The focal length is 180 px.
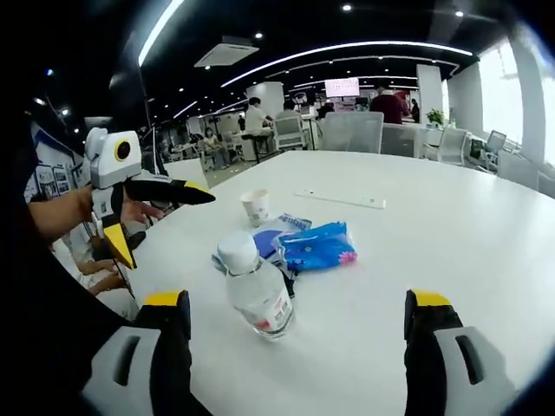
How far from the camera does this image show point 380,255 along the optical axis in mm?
420

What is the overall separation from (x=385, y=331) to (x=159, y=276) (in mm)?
635

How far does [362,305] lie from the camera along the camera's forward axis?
297mm

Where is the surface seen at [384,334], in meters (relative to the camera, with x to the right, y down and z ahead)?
(0.154, 0.203, 0.223)

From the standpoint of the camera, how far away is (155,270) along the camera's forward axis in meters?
0.50

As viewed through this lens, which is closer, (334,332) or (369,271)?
(334,332)

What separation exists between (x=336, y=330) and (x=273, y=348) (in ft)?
0.36

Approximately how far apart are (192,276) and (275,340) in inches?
13.17

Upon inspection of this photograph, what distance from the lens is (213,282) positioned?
0.43 metres

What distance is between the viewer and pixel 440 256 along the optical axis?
340 mm

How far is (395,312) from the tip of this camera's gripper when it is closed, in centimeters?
25.5

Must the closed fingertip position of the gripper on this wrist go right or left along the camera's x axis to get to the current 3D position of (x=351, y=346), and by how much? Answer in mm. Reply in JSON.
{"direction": "right", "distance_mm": 85}

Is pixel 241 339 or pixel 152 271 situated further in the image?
pixel 152 271

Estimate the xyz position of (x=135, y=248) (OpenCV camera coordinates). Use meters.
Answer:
(-0.784, 0.185, 0.668)

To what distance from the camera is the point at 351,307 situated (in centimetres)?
29.9

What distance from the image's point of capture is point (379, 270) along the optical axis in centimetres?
37.2

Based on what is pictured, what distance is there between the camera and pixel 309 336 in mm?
258

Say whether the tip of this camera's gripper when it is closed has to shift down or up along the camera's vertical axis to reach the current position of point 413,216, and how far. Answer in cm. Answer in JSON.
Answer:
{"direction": "up", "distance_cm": 3.9}

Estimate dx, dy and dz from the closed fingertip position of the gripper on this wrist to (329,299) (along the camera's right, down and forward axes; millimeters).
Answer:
(66, 119, 201)

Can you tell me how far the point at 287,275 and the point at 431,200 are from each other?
0.71 metres

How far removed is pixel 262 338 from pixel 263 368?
63 mm

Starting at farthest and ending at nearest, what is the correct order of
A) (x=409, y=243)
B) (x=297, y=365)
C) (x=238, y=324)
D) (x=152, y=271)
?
1. (x=152, y=271)
2. (x=409, y=243)
3. (x=238, y=324)
4. (x=297, y=365)

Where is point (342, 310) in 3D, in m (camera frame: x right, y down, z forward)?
(0.097, 0.185, 0.297)

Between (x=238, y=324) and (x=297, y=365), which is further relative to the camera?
(x=238, y=324)

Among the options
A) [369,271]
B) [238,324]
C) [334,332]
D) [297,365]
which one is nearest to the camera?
[297,365]

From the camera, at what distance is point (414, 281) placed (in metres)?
0.31

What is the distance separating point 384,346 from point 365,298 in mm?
115
